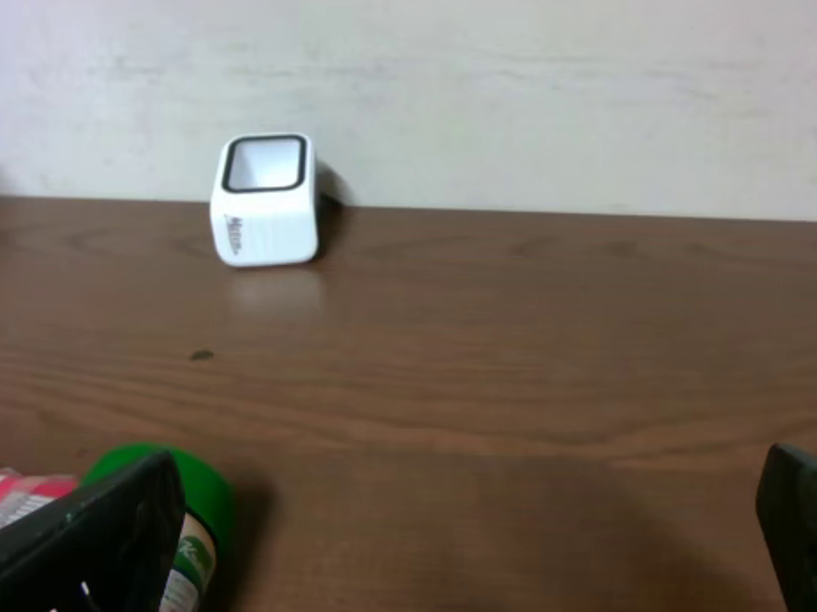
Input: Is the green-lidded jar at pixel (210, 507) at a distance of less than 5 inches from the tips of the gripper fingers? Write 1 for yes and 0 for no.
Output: 0
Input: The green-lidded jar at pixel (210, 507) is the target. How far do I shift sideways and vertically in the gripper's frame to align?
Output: left 4.3 inches, down 4.5 inches
